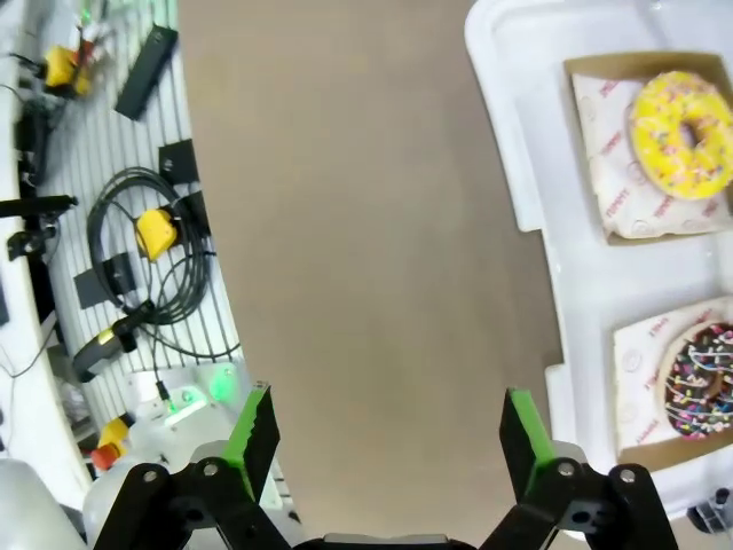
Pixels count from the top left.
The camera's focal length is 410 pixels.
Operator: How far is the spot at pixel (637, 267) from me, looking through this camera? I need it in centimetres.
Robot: 26.4
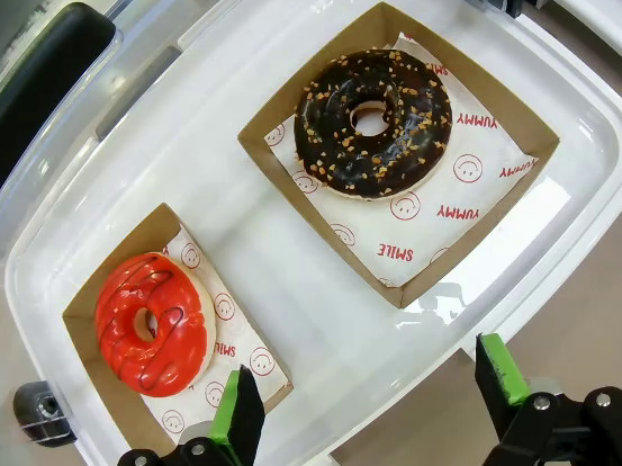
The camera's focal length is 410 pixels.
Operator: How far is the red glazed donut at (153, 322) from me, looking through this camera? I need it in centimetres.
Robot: 25.8
